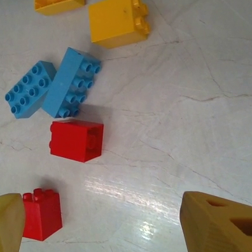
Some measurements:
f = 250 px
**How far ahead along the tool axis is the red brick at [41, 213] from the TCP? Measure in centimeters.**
11.0

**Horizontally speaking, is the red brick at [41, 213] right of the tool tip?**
No

